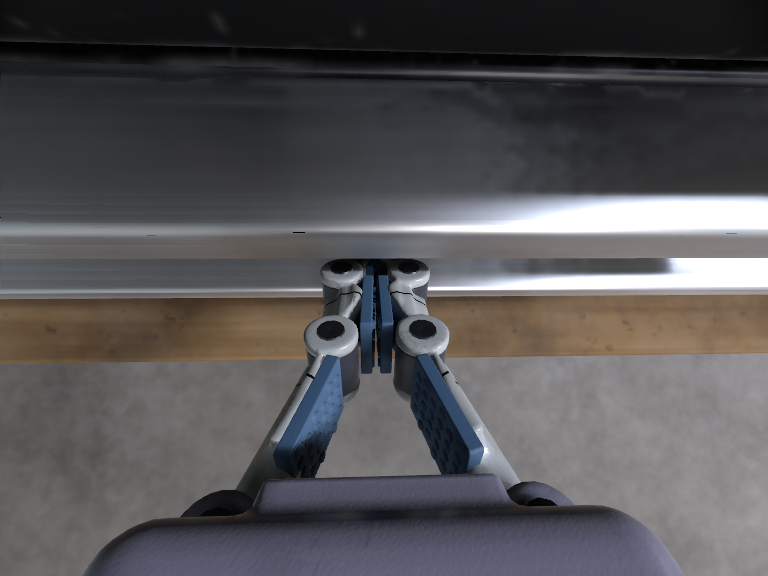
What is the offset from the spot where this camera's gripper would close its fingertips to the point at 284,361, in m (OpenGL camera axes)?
(-0.306, -0.235, -0.928)

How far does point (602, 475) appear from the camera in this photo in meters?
1.06

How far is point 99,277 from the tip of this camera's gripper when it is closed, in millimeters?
128

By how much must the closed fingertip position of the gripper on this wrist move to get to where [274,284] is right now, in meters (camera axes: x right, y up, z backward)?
(-0.048, -0.004, -0.021)

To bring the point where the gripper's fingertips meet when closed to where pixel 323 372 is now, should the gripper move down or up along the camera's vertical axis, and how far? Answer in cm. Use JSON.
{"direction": "down", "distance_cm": 2.6}

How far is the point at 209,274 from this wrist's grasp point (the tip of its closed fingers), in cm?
8.0

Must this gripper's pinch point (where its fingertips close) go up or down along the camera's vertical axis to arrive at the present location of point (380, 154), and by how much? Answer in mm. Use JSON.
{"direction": "up", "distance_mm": 22}

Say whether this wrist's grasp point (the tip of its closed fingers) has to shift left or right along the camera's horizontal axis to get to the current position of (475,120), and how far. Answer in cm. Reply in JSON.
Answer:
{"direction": "right", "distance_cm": 2.3}

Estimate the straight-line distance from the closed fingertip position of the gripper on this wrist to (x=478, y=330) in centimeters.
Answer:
19.0

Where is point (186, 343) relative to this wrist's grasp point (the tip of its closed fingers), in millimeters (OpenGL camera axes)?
(-164, -53, -151)

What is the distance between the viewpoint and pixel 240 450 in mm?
1028

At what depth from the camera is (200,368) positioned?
1054mm

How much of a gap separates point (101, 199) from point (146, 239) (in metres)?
0.01

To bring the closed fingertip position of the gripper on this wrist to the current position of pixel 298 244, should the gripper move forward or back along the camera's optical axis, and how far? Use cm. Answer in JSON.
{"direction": "back", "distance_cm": 6.3}

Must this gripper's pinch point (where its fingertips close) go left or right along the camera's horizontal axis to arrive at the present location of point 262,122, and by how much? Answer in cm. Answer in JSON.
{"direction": "left", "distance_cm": 2.1}

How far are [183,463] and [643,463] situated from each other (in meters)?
1.41

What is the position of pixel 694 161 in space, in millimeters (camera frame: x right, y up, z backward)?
(67, 27, -74)

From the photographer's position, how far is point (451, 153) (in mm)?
72

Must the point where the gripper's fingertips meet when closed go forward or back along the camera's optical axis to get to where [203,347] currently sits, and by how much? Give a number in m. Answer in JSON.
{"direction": "forward", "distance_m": 0.151}

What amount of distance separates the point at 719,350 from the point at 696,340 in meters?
0.02
